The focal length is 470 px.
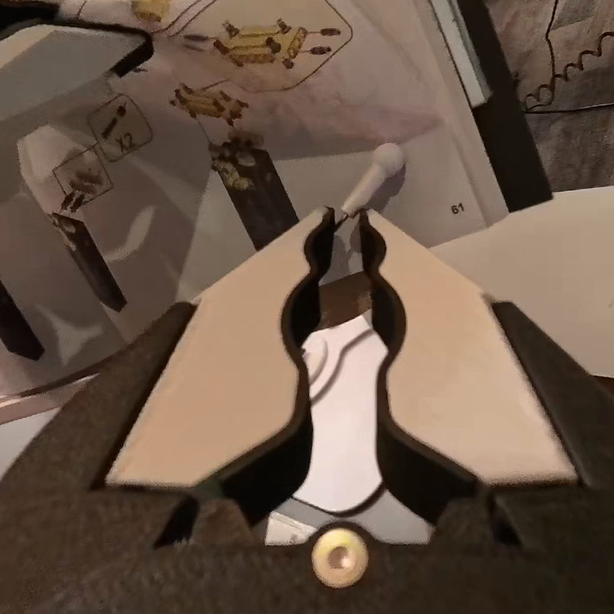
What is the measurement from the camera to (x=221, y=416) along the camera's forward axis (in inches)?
3.01

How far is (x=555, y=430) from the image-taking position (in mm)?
70

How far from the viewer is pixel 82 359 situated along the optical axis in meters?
0.24

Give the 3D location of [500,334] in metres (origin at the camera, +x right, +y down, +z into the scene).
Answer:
(0.037, 0.005, 0.086)

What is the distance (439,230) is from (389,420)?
0.312ft

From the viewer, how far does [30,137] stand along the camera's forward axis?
0.629ft

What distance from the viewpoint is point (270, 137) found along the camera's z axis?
0.516 ft

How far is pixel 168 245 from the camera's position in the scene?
192 mm

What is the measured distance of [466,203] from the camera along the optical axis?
0.14 m

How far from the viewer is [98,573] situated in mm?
59

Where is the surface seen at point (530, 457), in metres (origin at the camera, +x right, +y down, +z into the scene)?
(0.032, 0.021, 0.067)

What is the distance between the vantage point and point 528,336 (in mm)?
85

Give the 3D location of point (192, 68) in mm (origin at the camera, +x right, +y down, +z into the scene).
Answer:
(-37, -80, 155)
